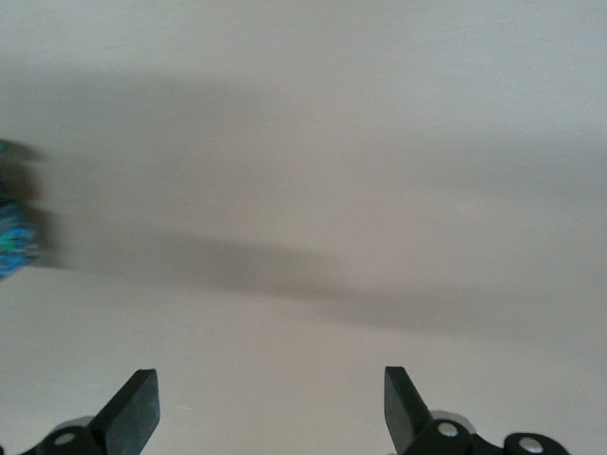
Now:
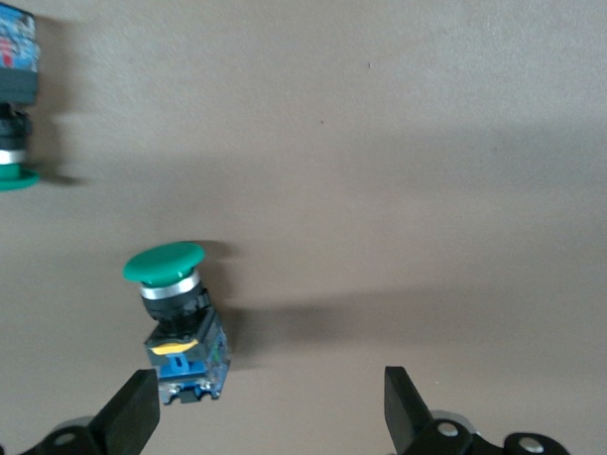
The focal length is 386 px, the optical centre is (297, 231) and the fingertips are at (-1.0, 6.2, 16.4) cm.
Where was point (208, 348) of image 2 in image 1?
out of view
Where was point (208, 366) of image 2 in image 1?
out of view
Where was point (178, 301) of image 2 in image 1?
out of view
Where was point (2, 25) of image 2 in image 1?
out of view
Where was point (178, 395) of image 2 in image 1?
out of view
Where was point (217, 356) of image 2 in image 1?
[7, 246]
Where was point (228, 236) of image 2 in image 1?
[30, 139]
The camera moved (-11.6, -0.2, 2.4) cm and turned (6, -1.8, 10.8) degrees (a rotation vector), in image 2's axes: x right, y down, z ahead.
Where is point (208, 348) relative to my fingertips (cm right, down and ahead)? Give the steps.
Match in image 1: out of view, so can't triangulate
Depth ≈ 19.4 cm
Right of the camera = (x − centre x) × depth ÷ focal length = (208 − 297) × 19.4 ÷ 386 = -4.5 cm
Down from the camera = (y − centre y) × depth ÷ focal length = (348 − 231) × 19.4 ÷ 386 = 5.9 cm
Offset = (right, down, depth) − fingertips = (-4.5, 5.9, 19.4) − (-1.0, 6.2, 16.4) = (-3.5, -0.3, 3.0) cm
Would closing now pinch that exact spot? no
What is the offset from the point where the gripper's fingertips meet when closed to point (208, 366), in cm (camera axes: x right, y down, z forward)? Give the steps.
Match in image 1: out of view, so can't triangulate
Depth ≈ 19.2 cm
Right of the camera = (x − centre x) × depth ÷ focal length = (208 − 297) × 19.2 ÷ 386 = -4.4 cm
Down from the camera = (y − centre y) × depth ÷ focal length = (366 − 231) × 19.2 ÷ 386 = 6.7 cm
Offset = (right, down, depth) − fingertips = (-4.4, 6.7, 19.2) − (-1.0, 6.2, 16.4) = (-3.4, 0.5, 2.8) cm
Would closing now pinch that exact spot? no
